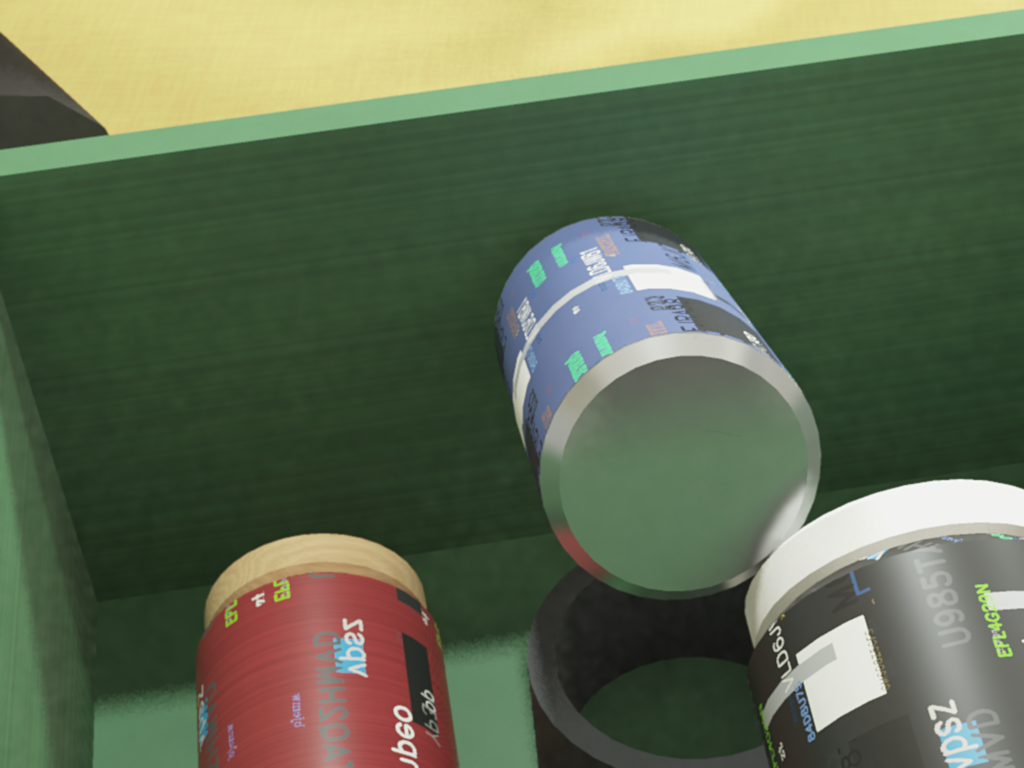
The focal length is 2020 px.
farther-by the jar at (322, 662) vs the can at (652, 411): 7 cm
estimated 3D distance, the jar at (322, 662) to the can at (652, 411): 13 cm
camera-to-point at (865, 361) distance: 63 cm
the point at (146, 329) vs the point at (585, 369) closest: The point at (585, 369)
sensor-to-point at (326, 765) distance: 51 cm
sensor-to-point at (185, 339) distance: 59 cm
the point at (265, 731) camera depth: 52 cm
